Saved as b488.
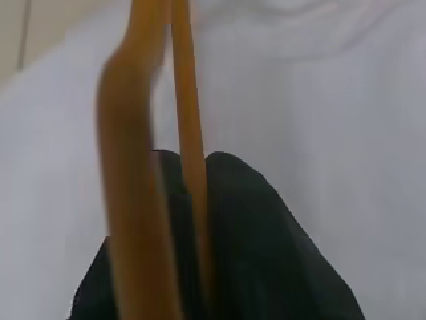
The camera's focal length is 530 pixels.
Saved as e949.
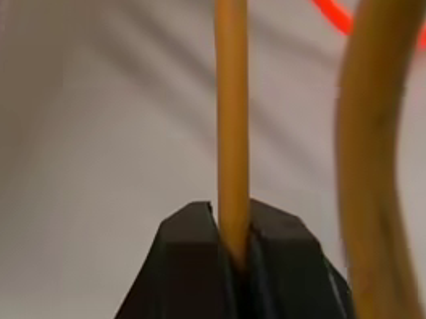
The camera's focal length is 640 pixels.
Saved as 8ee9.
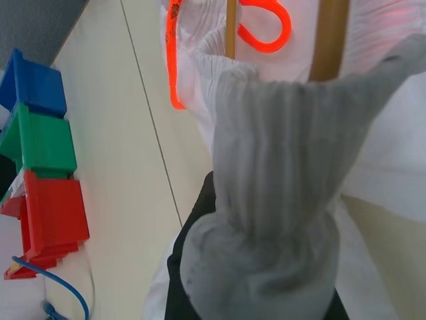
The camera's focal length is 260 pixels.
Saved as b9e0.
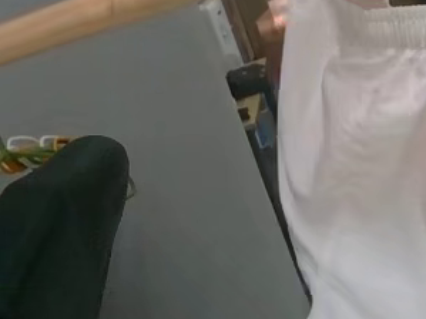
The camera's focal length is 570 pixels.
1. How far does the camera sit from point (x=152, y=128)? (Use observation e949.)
Around 14.6 cm.
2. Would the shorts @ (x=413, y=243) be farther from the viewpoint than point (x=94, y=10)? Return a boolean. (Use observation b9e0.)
True
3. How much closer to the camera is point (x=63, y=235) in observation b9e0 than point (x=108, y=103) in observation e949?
6.7 cm.
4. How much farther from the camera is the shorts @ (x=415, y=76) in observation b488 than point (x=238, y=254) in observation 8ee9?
12.7 cm.
